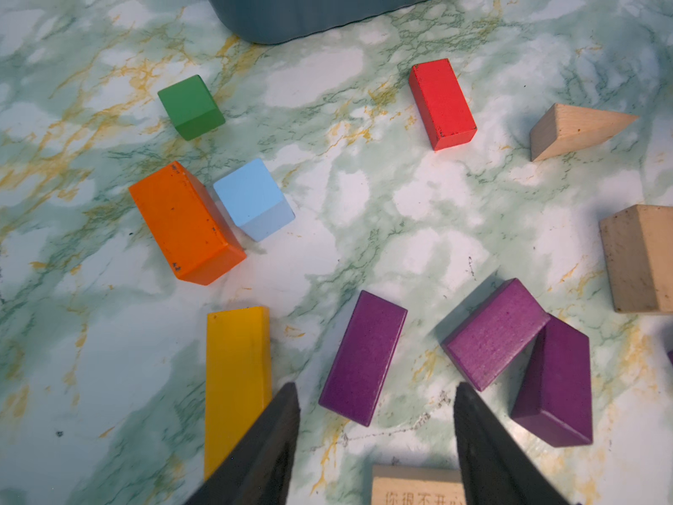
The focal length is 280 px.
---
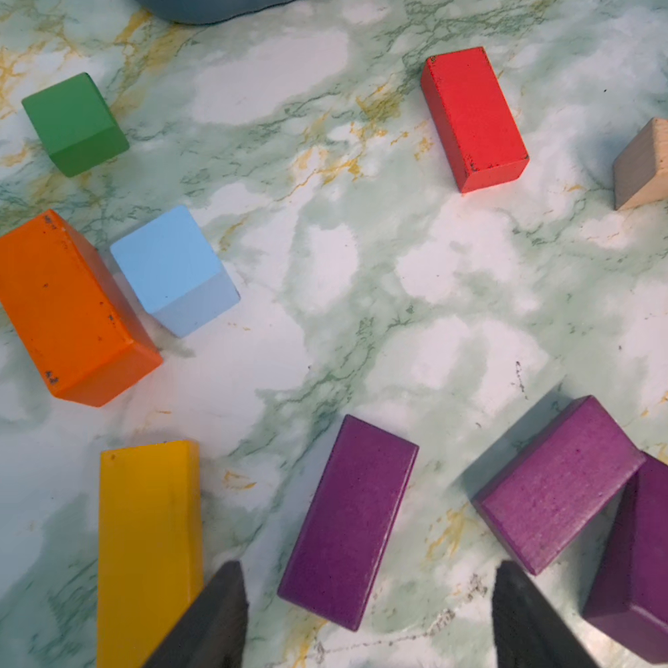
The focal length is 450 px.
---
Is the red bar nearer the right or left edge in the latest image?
right
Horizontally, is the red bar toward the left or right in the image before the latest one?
right
